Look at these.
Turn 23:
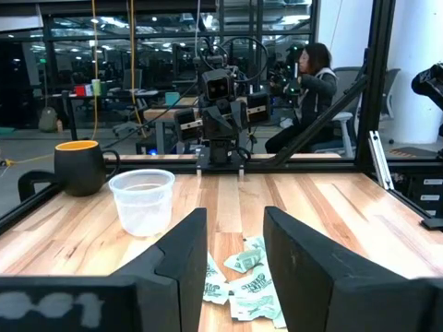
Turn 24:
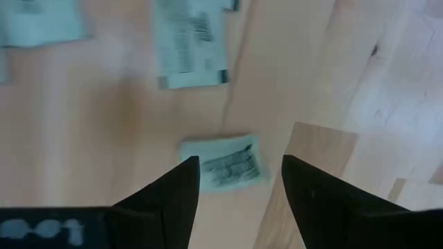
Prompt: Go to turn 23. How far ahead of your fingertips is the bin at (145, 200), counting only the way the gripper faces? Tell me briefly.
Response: Estimated 31.3 centimetres.

